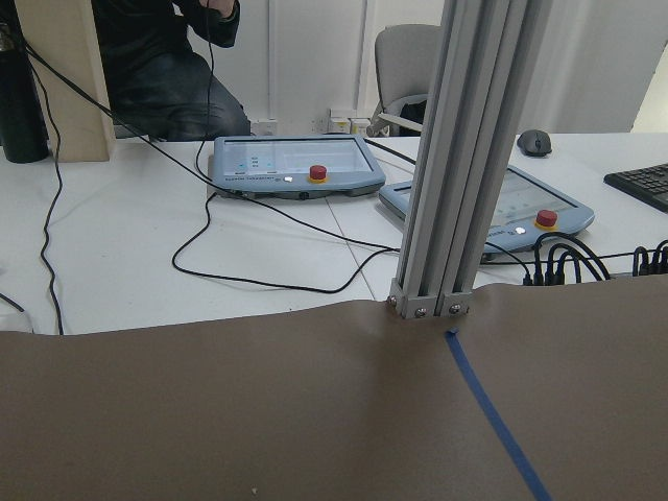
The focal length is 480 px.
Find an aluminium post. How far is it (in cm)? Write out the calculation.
Pixel: (448, 157)
Edge pixels: (419, 143), (506, 166)
Size in pixels = √((506 − 419)² + (166 − 143)²) = 90 px
Actual size ≈ 6.7 cm
Distance from the camera = focal length × actual size ÷ size in pixels = 480 × 6.7 ÷ 90 = 35.7 cm
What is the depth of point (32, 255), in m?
0.65
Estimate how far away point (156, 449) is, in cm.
30.4
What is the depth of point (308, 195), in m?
0.81
